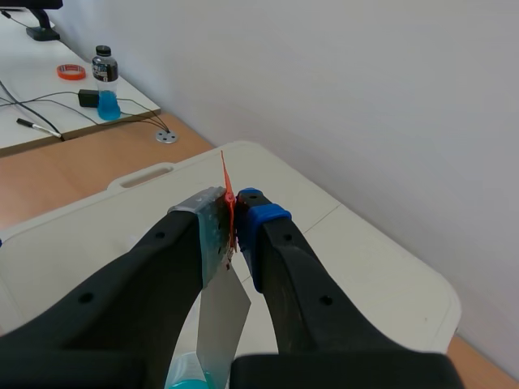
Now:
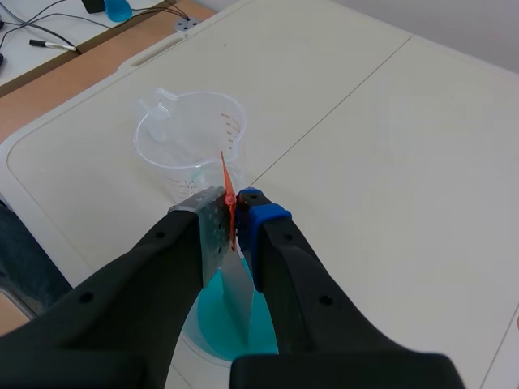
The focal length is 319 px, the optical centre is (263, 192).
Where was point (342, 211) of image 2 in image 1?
[271, 345]
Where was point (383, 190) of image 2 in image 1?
hidden
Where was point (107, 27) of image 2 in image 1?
[94, 123]
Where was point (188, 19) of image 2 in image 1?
[168, 132]
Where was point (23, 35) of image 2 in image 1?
[13, 112]
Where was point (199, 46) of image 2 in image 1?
[180, 181]
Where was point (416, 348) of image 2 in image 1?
out of view
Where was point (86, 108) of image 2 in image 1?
[76, 218]
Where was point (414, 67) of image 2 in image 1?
[338, 231]
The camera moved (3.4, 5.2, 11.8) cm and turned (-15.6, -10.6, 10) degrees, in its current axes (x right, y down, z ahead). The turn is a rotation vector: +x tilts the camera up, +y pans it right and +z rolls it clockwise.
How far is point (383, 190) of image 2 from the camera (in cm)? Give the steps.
Same point in image 1: hidden, so can't triangulate
Depth ≈ 32.6 cm
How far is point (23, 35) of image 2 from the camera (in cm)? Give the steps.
Same point in image 1: (13, 112)
Lens distortion: too large to triangulate
Depth ≈ 86.0 cm
